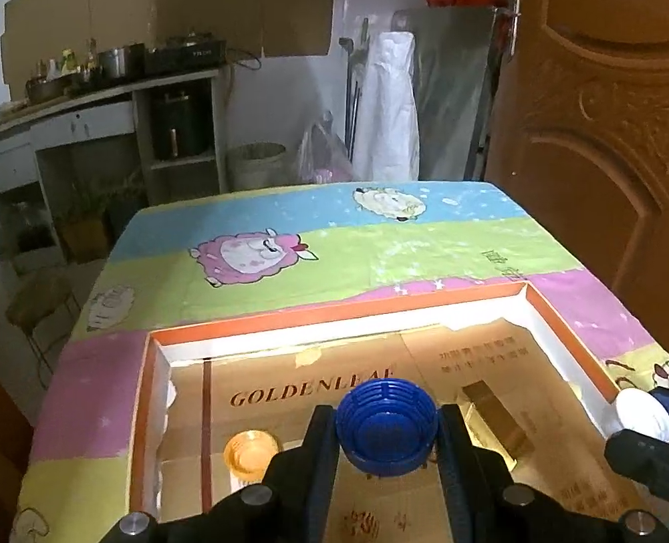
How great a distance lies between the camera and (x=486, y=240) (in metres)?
0.45

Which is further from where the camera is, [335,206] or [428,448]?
[335,206]

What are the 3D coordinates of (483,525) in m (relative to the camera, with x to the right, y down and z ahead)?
(0.028, 0.050, 0.065)

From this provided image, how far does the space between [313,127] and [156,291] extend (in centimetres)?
108.4

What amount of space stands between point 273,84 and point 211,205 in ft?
5.20

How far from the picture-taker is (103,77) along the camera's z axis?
133.7 cm

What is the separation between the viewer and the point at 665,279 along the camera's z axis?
50.5 centimetres

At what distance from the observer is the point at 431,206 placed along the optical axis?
20.54 inches

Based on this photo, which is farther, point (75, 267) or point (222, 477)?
point (75, 267)

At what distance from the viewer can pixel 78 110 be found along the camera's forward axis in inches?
50.95

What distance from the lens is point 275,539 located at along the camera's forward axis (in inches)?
2.68

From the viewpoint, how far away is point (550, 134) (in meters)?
0.81

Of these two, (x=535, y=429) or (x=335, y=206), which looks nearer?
(x=535, y=429)

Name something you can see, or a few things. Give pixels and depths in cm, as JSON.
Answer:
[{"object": "orange cap", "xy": [252, 452], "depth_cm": 20.9}, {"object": "shallow cardboard box", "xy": [341, 322], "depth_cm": 29.8}, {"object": "table", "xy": [461, 252], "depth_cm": 42.0}, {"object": "tray", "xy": [555, 322], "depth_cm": 27.9}]

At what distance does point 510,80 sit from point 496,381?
0.98 m

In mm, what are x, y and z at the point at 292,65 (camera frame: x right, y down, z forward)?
(-232, -1016, 1844)

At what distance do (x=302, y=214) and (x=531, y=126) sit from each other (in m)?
0.71

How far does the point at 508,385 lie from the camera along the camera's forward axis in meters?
0.26
